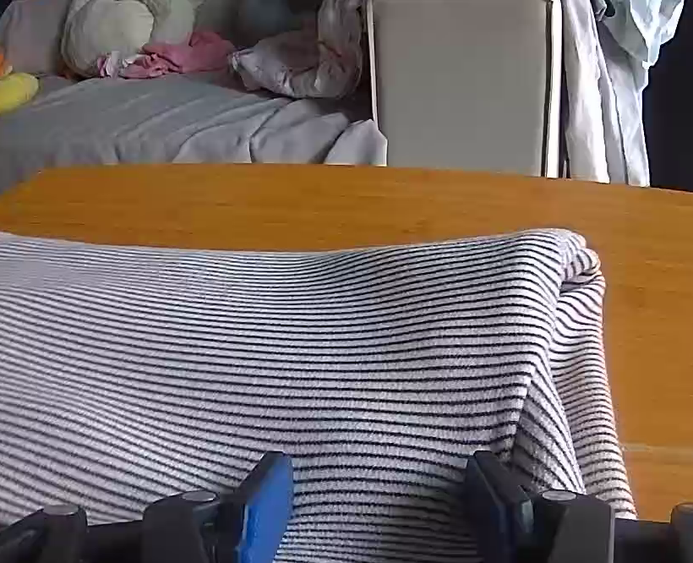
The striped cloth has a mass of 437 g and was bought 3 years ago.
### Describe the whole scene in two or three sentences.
A cloth with thin dark and light stripes lies on an orange-brown wooden surface, with open gripper jaws at the bottom edge. Behind it is a surface covered in grey fabric, with a soft pale round item, some pink cloth and something yellow on it. To the right of that stand a flat beige panel and some hanging light-coloured fabric.

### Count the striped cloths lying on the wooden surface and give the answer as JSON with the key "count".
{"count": 1}

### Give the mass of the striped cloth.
437 g

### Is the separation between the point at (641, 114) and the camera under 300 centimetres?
Yes.

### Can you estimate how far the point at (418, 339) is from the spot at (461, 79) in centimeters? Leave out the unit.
68.1

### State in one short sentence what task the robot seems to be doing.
The gripper seems to be handling or folding a striped cloth on a table.

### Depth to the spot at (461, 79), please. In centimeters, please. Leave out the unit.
78.1

